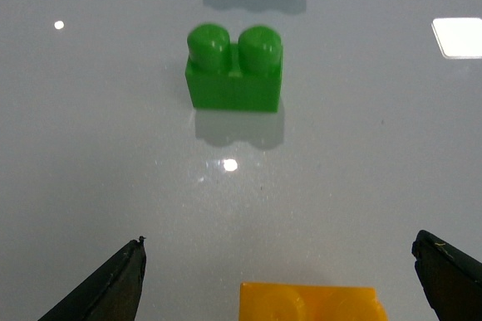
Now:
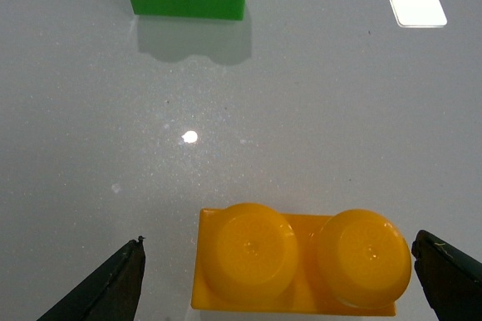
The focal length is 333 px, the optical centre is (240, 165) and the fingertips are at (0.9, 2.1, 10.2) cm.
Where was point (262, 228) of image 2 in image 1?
[283, 303]
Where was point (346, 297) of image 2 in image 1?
out of view
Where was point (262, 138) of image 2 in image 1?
[289, 214]
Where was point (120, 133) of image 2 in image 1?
[172, 205]
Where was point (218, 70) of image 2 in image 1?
[257, 154]
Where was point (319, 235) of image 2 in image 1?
[325, 304]
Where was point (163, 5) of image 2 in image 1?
[215, 103]
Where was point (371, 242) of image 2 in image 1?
[358, 313]
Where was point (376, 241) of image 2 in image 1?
[361, 313]
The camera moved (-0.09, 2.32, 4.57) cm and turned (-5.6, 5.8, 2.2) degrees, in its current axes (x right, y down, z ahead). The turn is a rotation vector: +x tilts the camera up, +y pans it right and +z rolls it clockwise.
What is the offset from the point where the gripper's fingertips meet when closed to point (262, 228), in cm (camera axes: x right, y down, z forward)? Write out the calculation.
Same point in image 1: (283, 303)
Lens distortion: small, but there's too little parallax to triangulate reliably
Estimated depth ≈ 8.9 cm
Right of the camera = (x - centre x) * depth / focal length = (262 - 240) * 8.9 / 333 = 0.6 cm
Down from the camera = (y - centre y) * depth / focal length = (228 - 165) * 8.9 / 333 = 1.7 cm
From the fingertips = (right, down, depth) - fingertips = (0.6, 1.7, 8.9) - (0.9, 2.1, 10.2) = (-0.3, -0.4, -1.3) cm
If I closed now, would that point be between the fingertips? yes
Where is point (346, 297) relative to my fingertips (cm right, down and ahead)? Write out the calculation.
Same point in image 1: out of view, so can't triangulate
Estimated depth ≈ 8.9 cm
Right of the camera = (x - centre x) * depth / focal length = (346 - 240) * 8.9 / 333 = 2.8 cm
Down from the camera = (y - centre y) * depth / focal length = (297 - 165) * 8.9 / 333 = 3.5 cm
From the fingertips = (right, down, depth) - fingertips = (2.8, 3.5, 8.9) - (0.9, 2.1, 10.2) = (1.9, 1.4, -1.3) cm
If I closed now, would that point be between the fingertips? yes
